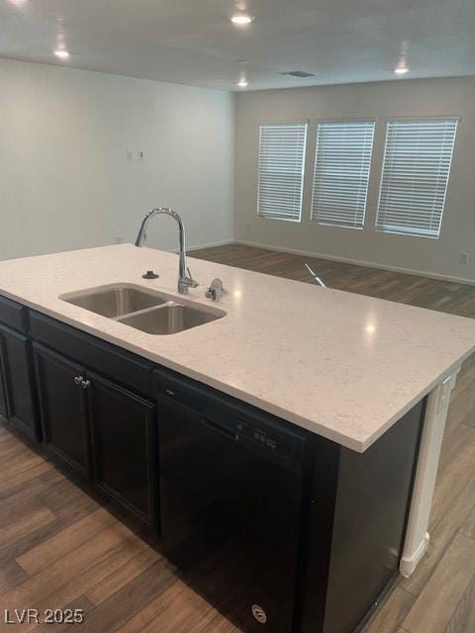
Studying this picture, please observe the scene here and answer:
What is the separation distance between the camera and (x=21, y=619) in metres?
1.63

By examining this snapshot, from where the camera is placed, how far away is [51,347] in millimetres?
2086

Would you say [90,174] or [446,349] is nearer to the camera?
[446,349]

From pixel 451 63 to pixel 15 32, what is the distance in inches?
157

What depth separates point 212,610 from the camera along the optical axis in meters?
1.67

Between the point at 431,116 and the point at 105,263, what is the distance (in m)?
4.95

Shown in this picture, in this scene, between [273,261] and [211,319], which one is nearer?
[211,319]

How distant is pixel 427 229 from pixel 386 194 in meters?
0.73

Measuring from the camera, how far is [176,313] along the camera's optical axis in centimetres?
221

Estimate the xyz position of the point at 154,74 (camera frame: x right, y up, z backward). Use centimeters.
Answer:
(-102, 298, -594)

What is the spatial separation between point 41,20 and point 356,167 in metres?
4.49

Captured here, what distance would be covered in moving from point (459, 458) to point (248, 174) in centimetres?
635

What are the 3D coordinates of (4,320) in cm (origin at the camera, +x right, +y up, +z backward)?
(-112, -2, -232)

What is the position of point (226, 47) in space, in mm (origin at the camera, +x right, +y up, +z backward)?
(-99, 2347, -4211)

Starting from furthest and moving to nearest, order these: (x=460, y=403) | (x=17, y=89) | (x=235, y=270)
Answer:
1. (x=17, y=89)
2. (x=460, y=403)
3. (x=235, y=270)

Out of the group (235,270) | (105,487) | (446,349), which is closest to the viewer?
(446,349)

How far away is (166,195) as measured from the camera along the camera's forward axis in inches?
284

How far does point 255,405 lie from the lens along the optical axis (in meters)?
1.30

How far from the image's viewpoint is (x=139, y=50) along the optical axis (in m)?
4.46

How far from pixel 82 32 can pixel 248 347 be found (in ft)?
11.3

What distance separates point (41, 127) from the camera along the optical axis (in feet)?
18.4

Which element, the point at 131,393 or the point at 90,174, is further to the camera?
the point at 90,174

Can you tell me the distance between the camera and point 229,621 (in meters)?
1.63
